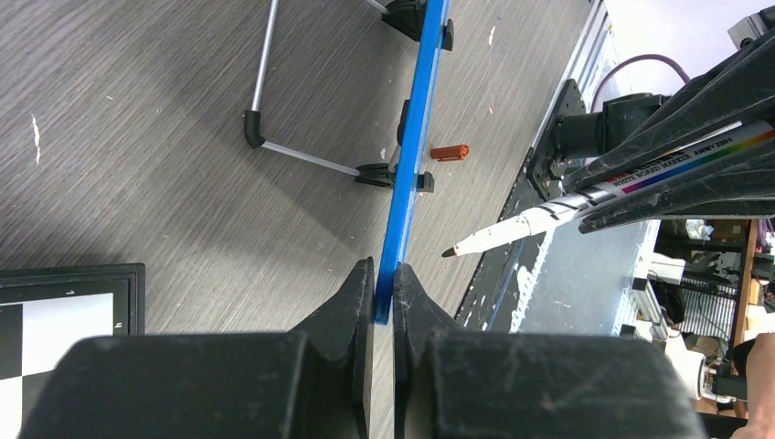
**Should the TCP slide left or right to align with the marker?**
Right

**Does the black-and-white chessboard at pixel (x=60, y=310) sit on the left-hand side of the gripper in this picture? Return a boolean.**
True

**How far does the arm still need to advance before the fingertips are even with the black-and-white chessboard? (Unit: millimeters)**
10 millimeters

